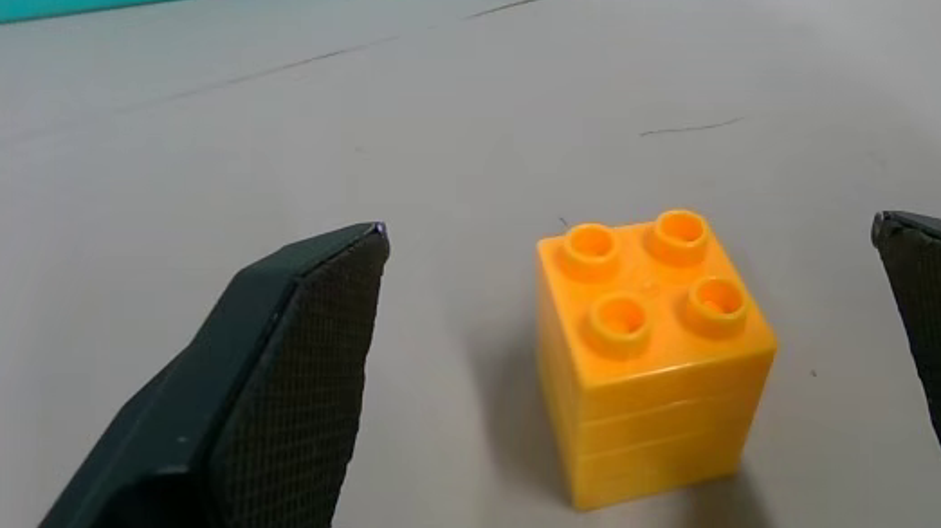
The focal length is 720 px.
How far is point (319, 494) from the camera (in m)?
0.074
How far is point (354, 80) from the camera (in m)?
0.241
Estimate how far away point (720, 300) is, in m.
0.116
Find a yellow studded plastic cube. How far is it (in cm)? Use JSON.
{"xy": [657, 343], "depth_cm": 10.9}
